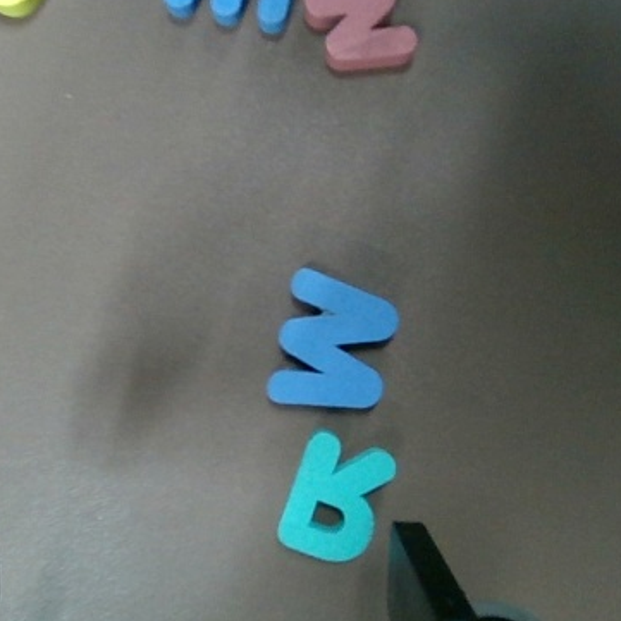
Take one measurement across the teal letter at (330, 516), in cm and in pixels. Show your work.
True size ≈ 2.9 cm
Edges: (316, 556), (351, 459)
Size in the image = √((351 − 316)² + (556 − 459)²) = 103 px
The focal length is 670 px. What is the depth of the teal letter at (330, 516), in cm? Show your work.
Distance = focal length × true size ÷ size in the image = 670 × 2.9 ÷ 103 = 18.9 cm
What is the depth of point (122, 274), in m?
0.199
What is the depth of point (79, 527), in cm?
19.9
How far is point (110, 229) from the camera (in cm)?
19.9
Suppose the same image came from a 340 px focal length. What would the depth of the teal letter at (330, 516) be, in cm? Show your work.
Distance = focal length × true size ÷ size in the image = 340 × 2.9 ÷ 103 = 9.6 cm
